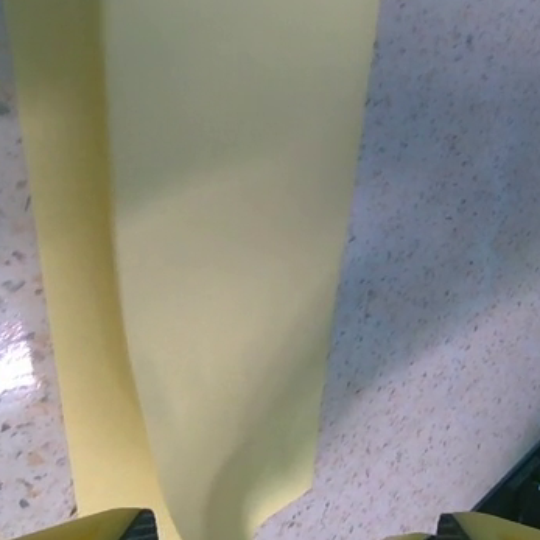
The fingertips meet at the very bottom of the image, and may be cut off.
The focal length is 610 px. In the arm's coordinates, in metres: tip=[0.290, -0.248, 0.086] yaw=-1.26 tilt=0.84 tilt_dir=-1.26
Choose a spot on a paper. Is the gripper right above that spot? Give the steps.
Paper: at (234, 59)
Going straight down, the gripper lands at: (52, 363)
Offset right in the image ≈ 0.059 m
Offset up in the image ≈ 0.061 m
Image right, in the arm's axes = (cos(yaw), sin(yaw)) = (cos(-1.26), sin(-1.26)) = (0.306, -0.952)
Image up, in the arm's axes = (-sin(yaw), cos(yaw)) = (0.952, 0.306)
Move = offset right × image right + offset up × image up = 0.059 × (0.306, -0.952) + 0.061 × (0.952, 0.306) = (0.076, -0.038) m
New position = tip + move = (0.290, -0.248) + (0.076, -0.038) = (0.366, -0.286) m
Length of the move = √(0.076² + (-0.038)²) = 0.085 m
Lined up (within 0.02 m)? 0.085 ≥ 0.02, so no
